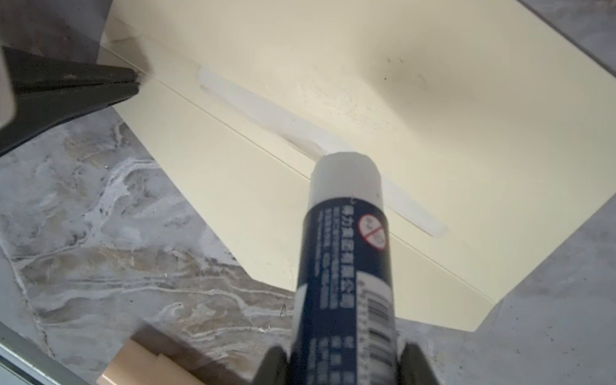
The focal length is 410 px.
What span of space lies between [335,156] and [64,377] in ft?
0.897

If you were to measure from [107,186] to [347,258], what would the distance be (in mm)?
163

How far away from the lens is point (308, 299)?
0.323 feet

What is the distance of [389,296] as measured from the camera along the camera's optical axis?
101 millimetres

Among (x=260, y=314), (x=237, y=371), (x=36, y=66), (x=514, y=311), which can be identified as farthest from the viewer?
(x=237, y=371)

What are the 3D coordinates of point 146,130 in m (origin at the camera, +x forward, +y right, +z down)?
(0.199, -0.075, -0.028)

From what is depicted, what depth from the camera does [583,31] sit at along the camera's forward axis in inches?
5.57

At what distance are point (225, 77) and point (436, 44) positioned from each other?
0.297 feet

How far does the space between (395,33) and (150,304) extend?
199 millimetres

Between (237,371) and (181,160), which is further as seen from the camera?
(237,371)

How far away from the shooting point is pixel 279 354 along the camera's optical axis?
93 millimetres

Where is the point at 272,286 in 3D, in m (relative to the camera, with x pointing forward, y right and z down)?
(0.233, -0.018, 0.046)

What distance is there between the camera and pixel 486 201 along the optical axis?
184mm

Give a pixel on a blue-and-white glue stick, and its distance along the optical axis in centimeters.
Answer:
(347, 276), 9.9 centimeters

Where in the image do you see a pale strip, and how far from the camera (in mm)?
(249,110), 183 mm

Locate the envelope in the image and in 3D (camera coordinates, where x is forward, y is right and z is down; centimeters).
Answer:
[402,23], at (15.3, 3.7, -6.2)

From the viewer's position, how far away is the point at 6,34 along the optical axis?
188 mm

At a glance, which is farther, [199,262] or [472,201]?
[199,262]

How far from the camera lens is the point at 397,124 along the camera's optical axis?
0.570 ft

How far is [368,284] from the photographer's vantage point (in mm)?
98
